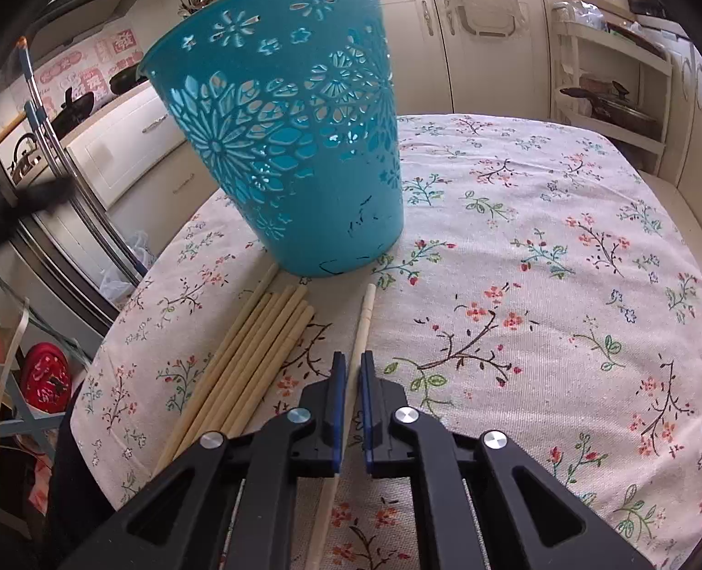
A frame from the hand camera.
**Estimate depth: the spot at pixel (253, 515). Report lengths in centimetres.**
4.1 cm

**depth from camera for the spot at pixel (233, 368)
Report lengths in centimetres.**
14.2 cm

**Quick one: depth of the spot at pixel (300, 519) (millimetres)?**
85 mm

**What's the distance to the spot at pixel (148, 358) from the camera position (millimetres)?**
165 mm

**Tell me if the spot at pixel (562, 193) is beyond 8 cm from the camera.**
yes

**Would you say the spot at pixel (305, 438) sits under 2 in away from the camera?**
no

